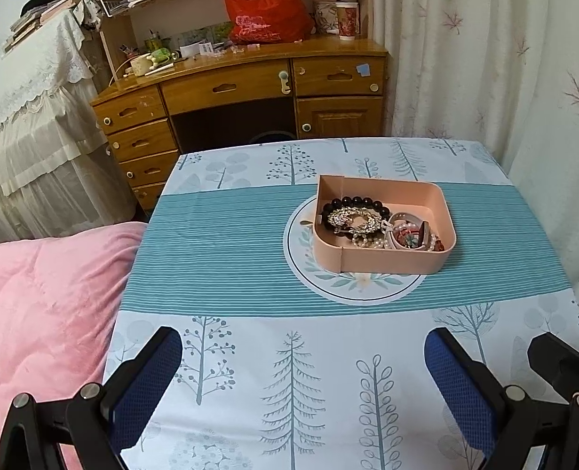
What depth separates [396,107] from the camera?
88.3cm

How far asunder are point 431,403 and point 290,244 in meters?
0.262

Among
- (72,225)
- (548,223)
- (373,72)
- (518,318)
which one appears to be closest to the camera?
(518,318)

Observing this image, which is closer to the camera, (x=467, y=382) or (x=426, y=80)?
(x=467, y=382)

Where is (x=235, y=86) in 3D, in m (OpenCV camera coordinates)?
(-0.197, -0.539, 0.939)

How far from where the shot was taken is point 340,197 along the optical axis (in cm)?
41.9

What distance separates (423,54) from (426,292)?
0.638 meters

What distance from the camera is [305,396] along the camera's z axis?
0.834 feet

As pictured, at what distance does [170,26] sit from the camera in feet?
3.654

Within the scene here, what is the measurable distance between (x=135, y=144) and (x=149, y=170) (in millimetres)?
152

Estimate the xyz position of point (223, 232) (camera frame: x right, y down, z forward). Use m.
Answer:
(-0.095, -0.003, 0.411)

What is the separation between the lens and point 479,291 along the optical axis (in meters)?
0.302

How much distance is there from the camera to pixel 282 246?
384mm

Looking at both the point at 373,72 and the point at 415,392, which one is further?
the point at 373,72

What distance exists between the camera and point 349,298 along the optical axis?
0.322m

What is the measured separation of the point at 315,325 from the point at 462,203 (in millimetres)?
308

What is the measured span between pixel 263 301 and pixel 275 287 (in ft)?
0.078

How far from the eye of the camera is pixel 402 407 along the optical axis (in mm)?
232

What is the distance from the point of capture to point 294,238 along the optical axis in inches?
15.35

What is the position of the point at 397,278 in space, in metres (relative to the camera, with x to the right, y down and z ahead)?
(0.131, 0.052, 0.332)

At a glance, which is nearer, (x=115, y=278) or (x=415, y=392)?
(x=415, y=392)

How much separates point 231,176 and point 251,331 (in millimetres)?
291

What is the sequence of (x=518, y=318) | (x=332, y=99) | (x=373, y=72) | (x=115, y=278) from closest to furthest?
(x=518, y=318), (x=115, y=278), (x=373, y=72), (x=332, y=99)
